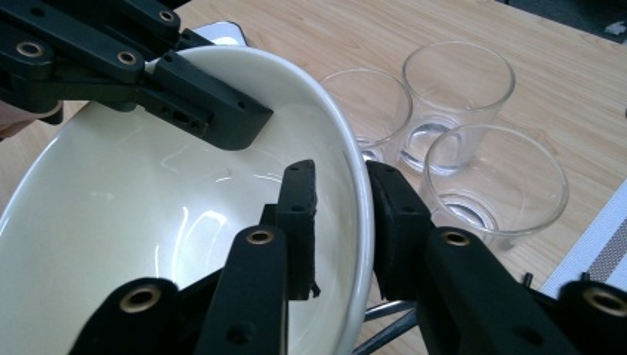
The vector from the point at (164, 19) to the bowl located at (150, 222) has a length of four inches.
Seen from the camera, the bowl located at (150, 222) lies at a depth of seven inches.
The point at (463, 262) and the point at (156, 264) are seven inches apart.
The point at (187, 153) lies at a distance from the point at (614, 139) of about thirteen inches.
